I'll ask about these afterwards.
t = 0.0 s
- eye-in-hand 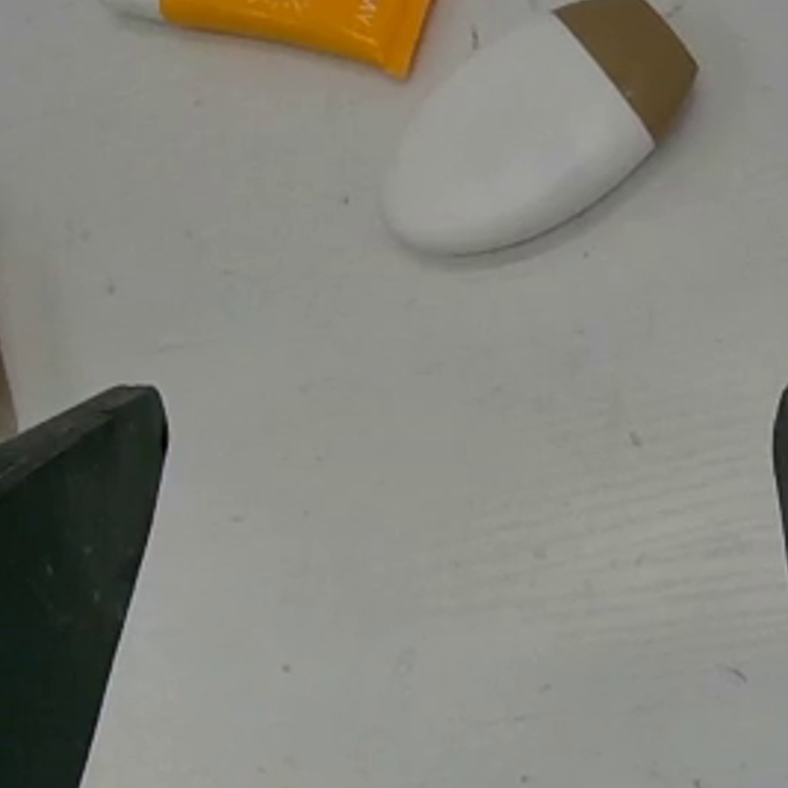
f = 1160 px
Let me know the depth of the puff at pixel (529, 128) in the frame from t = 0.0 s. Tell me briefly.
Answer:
Maybe 0.330 meters.
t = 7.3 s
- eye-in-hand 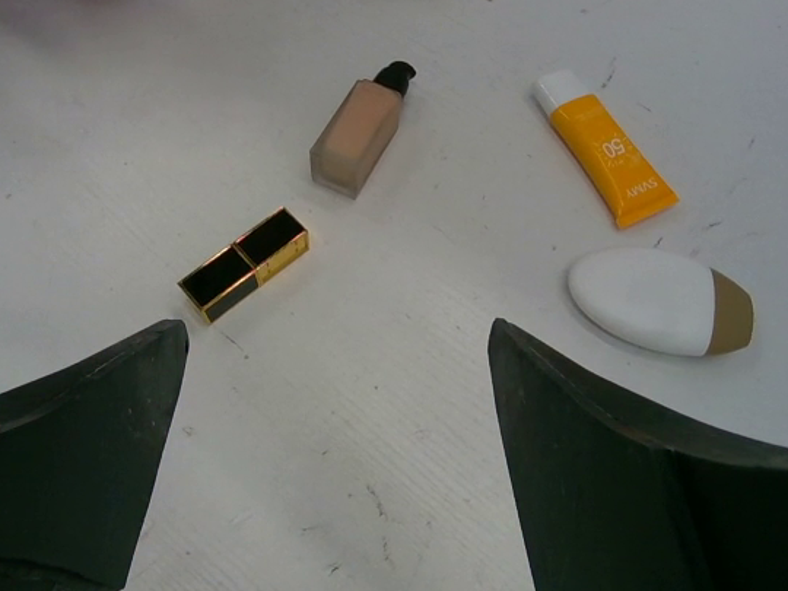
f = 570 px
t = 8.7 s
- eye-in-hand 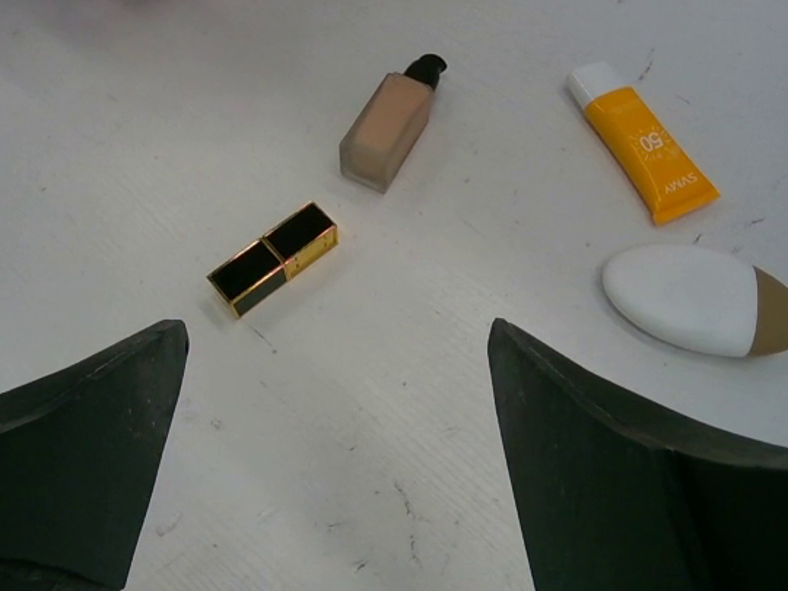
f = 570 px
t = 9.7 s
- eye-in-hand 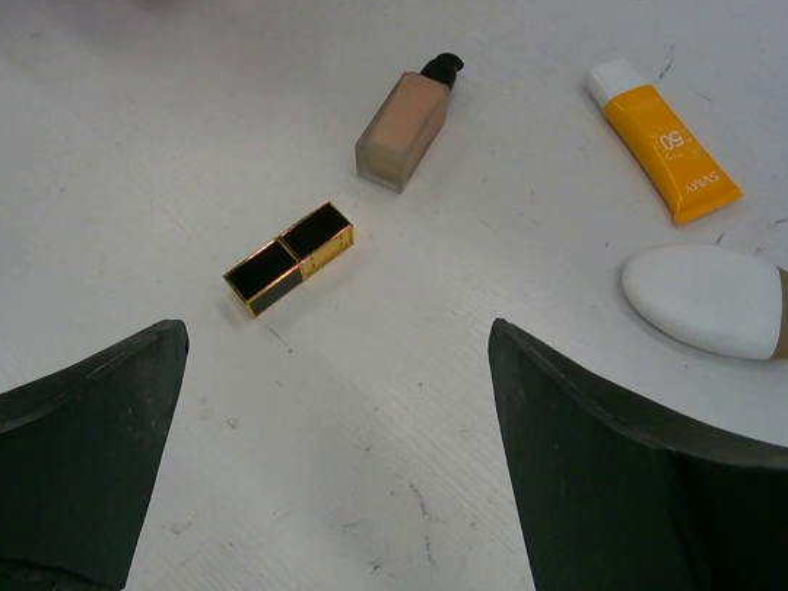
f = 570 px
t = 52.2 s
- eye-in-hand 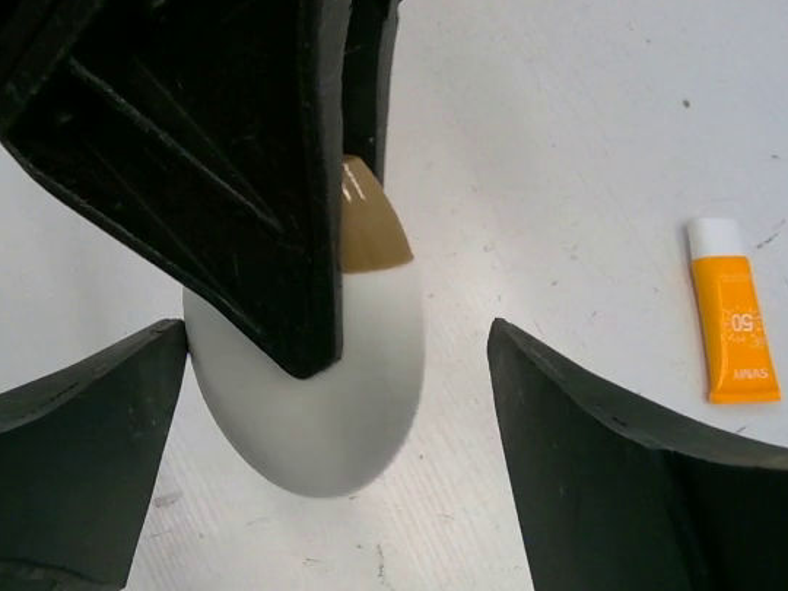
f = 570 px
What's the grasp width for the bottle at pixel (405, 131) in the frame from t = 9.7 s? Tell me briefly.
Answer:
Around 0.038 meters across.
